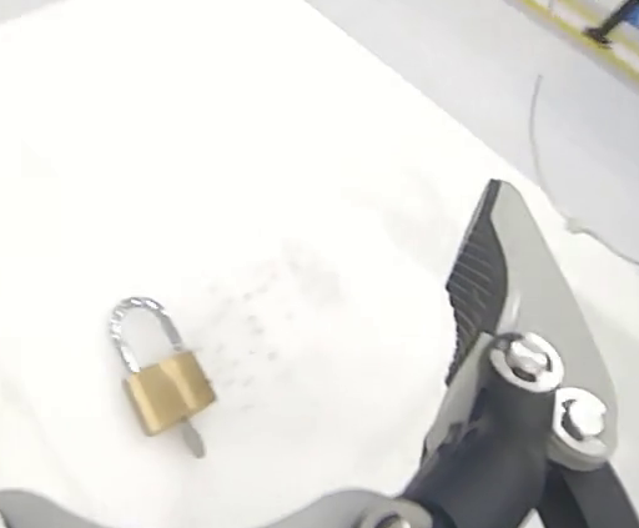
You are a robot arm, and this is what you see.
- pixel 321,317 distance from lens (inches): 17.0
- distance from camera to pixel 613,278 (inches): 25.5
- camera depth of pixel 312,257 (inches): 17.9
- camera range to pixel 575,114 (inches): 93.9
